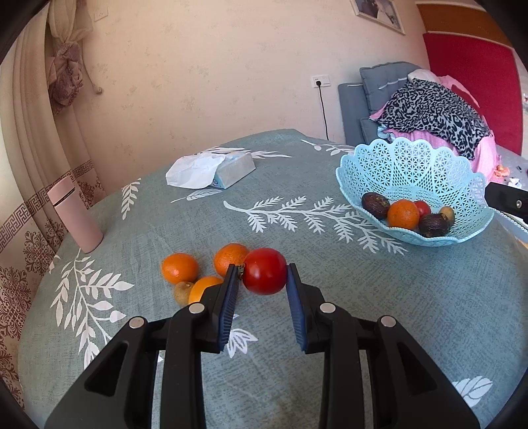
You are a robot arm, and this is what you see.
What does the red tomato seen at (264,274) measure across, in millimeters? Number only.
24
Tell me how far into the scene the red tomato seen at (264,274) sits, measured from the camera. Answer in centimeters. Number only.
10.8
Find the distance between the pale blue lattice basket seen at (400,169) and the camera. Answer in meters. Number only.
0.259
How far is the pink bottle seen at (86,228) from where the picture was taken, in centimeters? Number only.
30.3
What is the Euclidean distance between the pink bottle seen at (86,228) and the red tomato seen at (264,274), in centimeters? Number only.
41.1
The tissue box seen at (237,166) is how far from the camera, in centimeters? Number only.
38.1
